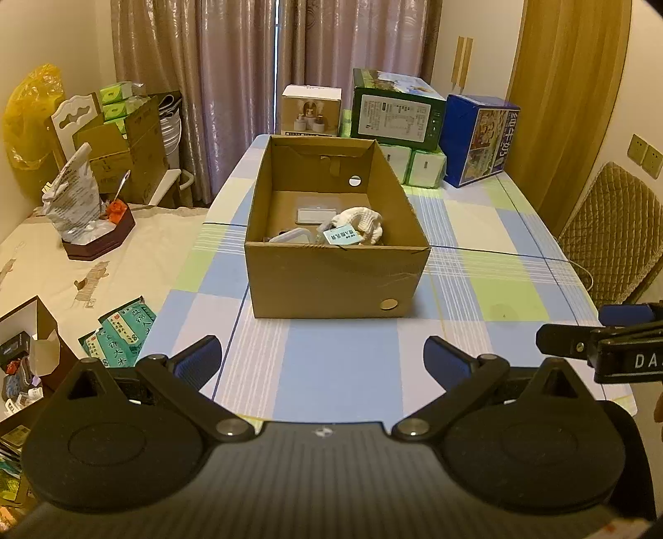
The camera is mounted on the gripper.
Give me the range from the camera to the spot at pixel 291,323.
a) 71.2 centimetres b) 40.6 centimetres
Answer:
b)
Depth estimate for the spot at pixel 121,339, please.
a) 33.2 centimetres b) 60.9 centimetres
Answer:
b)
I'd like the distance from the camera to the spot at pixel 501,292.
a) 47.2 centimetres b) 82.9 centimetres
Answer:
a)
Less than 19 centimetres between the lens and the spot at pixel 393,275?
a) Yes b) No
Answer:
b)
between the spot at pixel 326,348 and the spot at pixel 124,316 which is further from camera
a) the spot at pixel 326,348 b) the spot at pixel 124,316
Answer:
b)
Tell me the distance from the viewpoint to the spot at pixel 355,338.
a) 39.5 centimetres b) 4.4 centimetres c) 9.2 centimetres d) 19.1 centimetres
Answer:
a)
